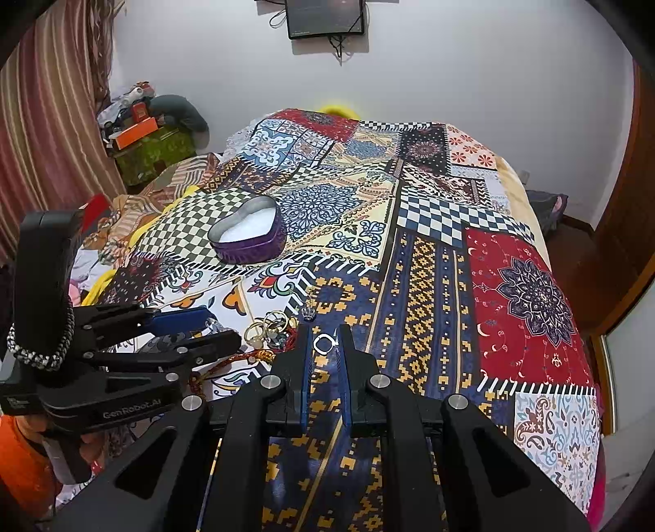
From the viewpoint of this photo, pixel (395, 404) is 2.6 inches away.
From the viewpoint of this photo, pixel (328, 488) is 3.4 inches away.
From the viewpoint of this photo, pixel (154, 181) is 39.1 inches away.
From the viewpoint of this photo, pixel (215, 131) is 57.5 inches away.
